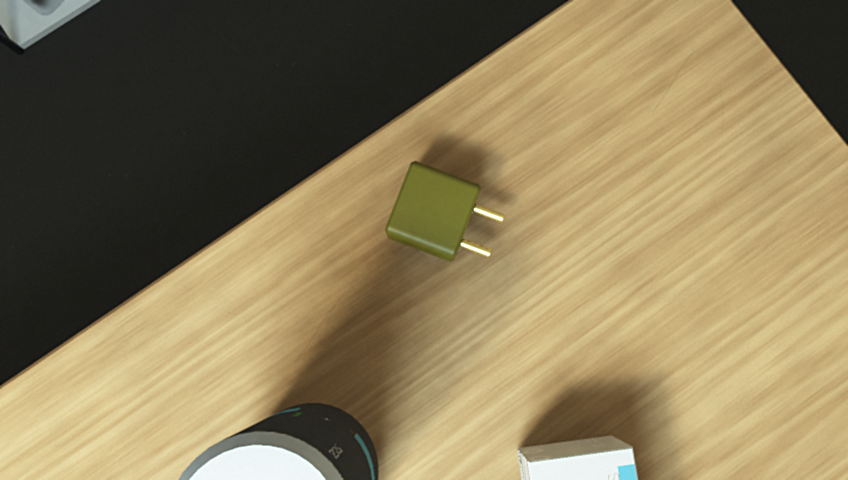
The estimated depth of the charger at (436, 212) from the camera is 0.35 m.
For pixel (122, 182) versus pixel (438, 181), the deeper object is pixel (122, 182).
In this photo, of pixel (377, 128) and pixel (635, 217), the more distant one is pixel (377, 128).
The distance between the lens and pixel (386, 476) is 0.36 m.
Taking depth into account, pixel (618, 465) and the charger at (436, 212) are 0.14 m apart.
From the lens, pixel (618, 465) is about 0.32 m away.
